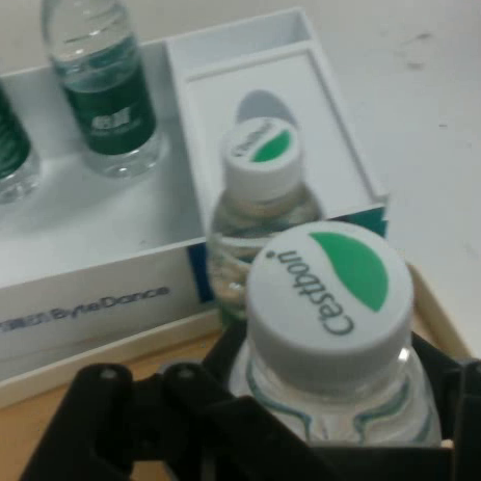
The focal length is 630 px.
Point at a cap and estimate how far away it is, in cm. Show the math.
Location: (331, 289)
Edges: (330, 222), (330, 391)
Apparent size = 391 - 222 = 169 px
Real size: about 4.0 cm
Distance = focal length * real size / apparent size = 630 * 4.0 / 169 = 14.9 cm
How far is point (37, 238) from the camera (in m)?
0.479
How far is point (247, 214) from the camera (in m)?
0.268
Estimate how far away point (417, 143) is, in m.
0.488
